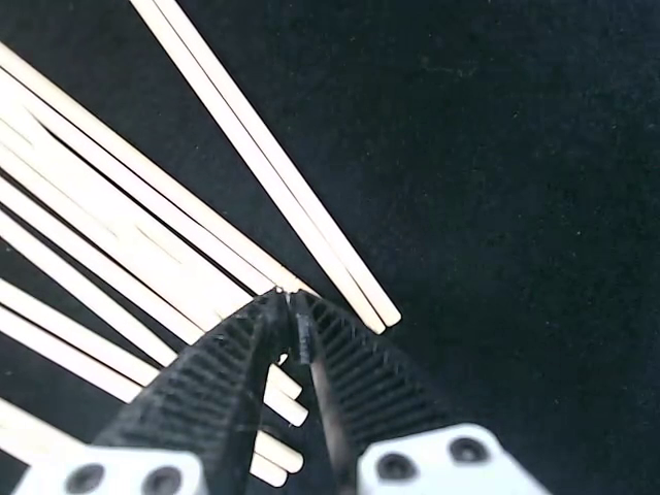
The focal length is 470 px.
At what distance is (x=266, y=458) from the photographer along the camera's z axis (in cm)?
14.7

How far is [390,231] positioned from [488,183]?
36 millimetres

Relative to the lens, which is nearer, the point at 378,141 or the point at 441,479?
the point at 441,479

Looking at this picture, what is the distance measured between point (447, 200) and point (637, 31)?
89 mm

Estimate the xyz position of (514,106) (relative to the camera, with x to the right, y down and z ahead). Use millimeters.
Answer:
(63, -44, 156)

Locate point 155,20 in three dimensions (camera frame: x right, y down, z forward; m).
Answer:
(-0.054, -0.070, 0.149)

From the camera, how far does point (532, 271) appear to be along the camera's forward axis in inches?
6.07

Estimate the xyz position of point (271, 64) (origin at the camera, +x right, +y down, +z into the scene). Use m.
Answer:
(-0.017, -0.057, 0.152)

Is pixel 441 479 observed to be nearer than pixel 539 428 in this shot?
Yes

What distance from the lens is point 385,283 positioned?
0.496 ft

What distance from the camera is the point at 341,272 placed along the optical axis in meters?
0.150

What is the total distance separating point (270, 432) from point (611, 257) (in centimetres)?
12.5

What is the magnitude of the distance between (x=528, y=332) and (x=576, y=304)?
19mm

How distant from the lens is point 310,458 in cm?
14.9

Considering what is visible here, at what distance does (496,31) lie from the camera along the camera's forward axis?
0.156 metres

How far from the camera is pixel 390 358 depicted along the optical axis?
10.2 cm

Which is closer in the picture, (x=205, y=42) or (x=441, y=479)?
(x=441, y=479)

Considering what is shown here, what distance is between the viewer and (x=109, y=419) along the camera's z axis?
14.4 cm

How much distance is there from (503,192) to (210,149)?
96 millimetres

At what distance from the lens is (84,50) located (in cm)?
14.8

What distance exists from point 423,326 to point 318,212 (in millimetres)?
50
